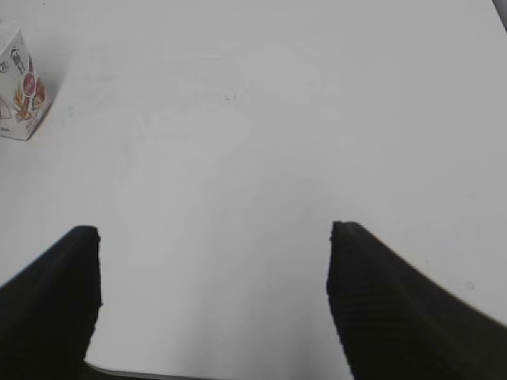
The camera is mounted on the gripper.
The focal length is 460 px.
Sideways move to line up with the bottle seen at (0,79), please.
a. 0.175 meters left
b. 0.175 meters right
a. 0.175 meters left

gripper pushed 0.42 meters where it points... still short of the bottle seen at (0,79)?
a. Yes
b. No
b. No

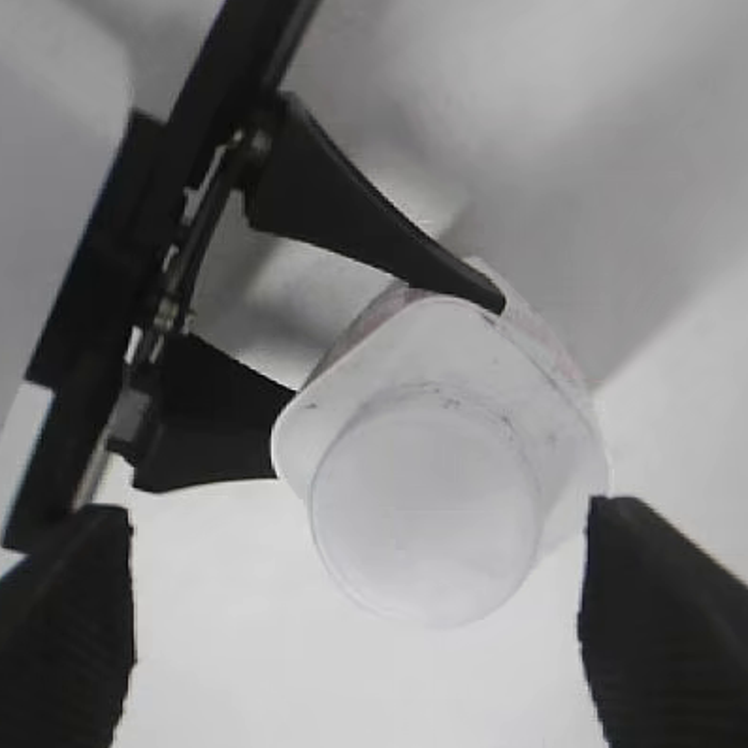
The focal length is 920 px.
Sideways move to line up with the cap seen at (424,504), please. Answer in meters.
0.012 meters right.

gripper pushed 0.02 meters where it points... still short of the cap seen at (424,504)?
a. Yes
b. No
a. Yes

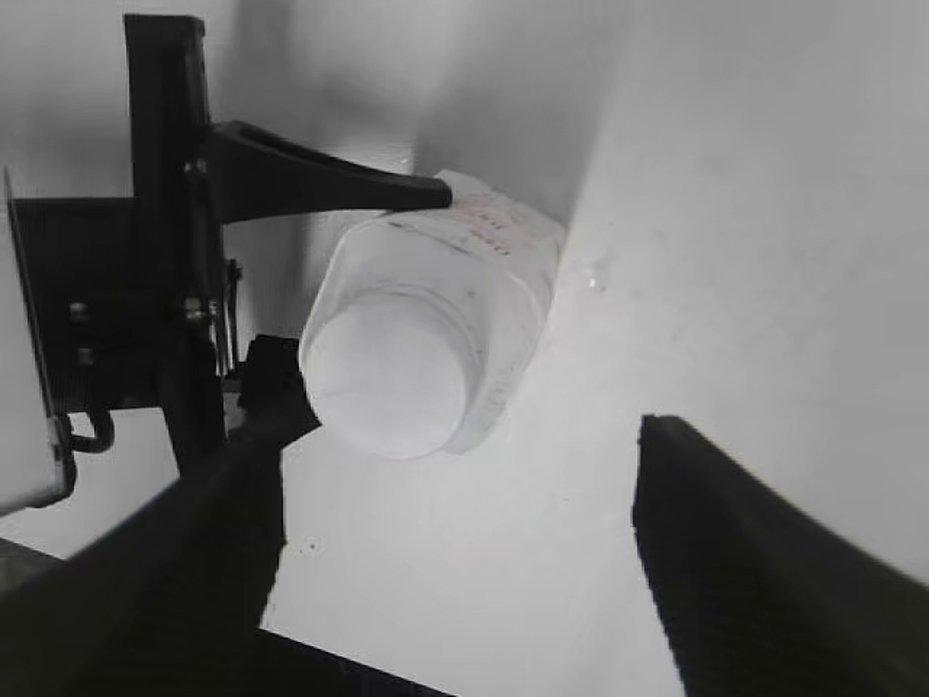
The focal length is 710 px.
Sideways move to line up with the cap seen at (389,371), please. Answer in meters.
0.015 meters left.

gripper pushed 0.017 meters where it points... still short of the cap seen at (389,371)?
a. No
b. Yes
b. Yes

